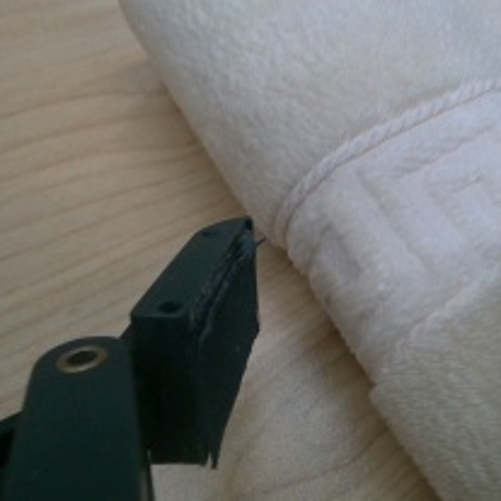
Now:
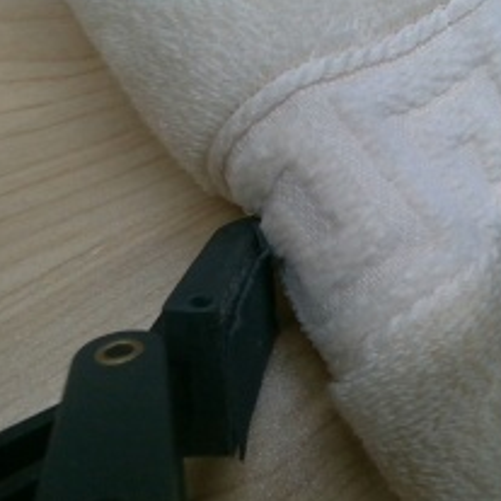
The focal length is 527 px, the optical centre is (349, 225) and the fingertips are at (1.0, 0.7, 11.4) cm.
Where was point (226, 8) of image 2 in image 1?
[287, 110]
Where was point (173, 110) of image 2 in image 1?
[253, 185]
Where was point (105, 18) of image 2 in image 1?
[207, 120]
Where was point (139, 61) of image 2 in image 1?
[229, 150]
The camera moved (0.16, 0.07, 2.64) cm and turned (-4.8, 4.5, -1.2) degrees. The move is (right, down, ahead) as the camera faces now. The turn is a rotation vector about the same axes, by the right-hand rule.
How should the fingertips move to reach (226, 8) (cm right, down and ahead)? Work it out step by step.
Same point in image 1: (287, 110)
Lens distortion: small
Without the rotation = (287, 110) rotated by (4.8, -4.5, 1.2) degrees = (246, 59)
Parallax in y = 59 − 8 = 51 px
Pixels from centre = 59 − 225 = -166 px
Depth = (focal length × move down − pixels from centre × move ahead) / parallax = (527 × 0.07 − (-166) × 2.64) / 51 = (36.89 − (-438.24)) / 51 = 475.13 / 51 = 9.3 cm
Right of the camera = (x − centre x) × depth / focal length = (226 − 349) × 9.3 / 527 = -2.2 cm
Down from the camera = (y − centre y) × depth / focal length = (8 − 225) × 9.3 / 527 = -3.8 cm
From the fingertips = (right, down, depth) − fingertips = (-2.2, -3.8, 9.3) − (1.0, 0.7, 11.4) = (-3.2, -4.5, -2.1) cm
Between the fingers? no
